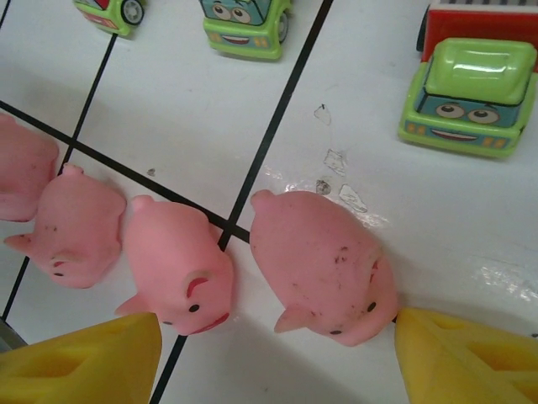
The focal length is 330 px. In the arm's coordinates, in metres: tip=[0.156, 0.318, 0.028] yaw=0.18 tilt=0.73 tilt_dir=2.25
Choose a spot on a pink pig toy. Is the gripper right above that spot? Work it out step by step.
Pink pig toy: at (324, 265)
Going straight down, the gripper lands at: (298, 316)
Gap right in the picture ≈ 0.015 m
Gap up in the picture ≈ 0.018 m
Picture right, in the arm's axes = (cos(yaw), sin(yaw)) = (cos(0.18), sin(0.18)) = (0.984, 0.179)
Picture up, in the arm's axes = (-sin(yaw), cos(yaw)) = (-0.179, 0.984)
Move = gap right × picture right + gap up × picture up = 0.015 × (0.984, 0.179) + 0.018 × (-0.179, 0.984) = (0.012, 0.020) m
Target = tip + move = (0.156, 0.318) + (0.012, 0.020) = (0.168, 0.338) m
Distance to move = √(0.012² + 0.020²) = 0.023 m
Lined up (within 0.02 m)? 0.023 ≥ 0.02, so no
